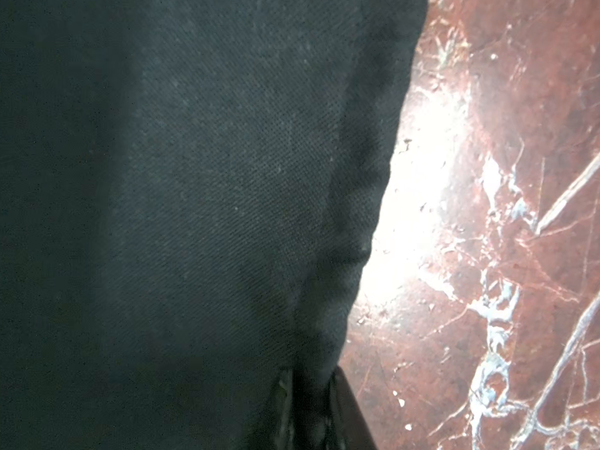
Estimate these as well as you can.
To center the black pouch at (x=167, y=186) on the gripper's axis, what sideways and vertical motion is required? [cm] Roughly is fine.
5 cm to the left; 5 cm up

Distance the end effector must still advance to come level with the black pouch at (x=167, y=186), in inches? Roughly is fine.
1 in

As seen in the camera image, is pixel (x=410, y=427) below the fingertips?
yes

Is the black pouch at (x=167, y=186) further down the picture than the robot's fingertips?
no

